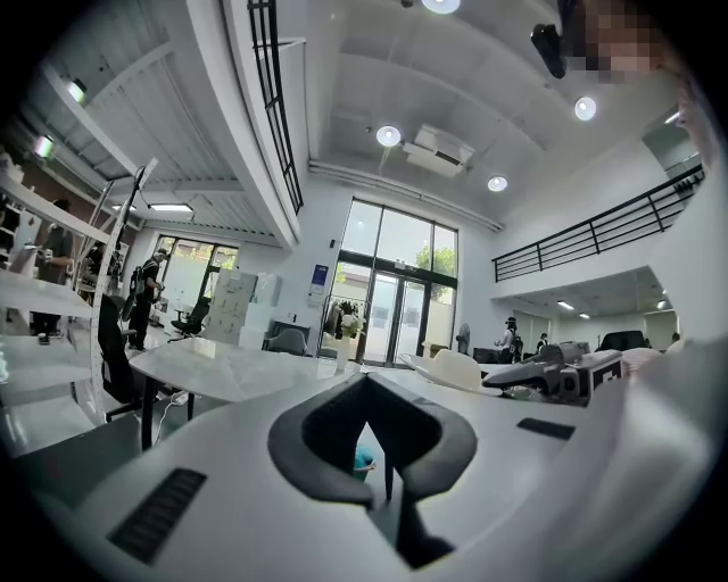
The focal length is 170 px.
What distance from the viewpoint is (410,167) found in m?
4.389

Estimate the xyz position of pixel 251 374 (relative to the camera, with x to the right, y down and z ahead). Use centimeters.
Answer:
(-49.6, 36.9, 63.8)

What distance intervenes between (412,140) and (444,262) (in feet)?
11.368

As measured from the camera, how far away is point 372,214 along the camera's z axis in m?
4.691

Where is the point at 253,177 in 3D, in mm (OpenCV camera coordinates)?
(-1279, -1306, 1568)

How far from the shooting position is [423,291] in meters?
4.597

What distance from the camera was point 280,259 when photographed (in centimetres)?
374.3

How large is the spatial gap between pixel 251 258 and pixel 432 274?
4716 millimetres

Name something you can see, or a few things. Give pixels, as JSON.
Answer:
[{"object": "cowboy hat", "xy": [455, 367]}]

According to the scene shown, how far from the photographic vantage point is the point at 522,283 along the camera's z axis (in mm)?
3837

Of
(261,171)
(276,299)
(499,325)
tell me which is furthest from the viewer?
(499,325)

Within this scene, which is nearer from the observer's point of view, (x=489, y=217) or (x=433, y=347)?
(x=433, y=347)

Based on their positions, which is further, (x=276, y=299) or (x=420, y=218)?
(x=420, y=218)

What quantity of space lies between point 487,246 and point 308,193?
5.775 m

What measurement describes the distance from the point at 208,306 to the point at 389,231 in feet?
16.070

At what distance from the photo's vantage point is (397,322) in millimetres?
4308

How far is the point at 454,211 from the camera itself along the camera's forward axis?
15.186 ft

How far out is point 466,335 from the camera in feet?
13.098
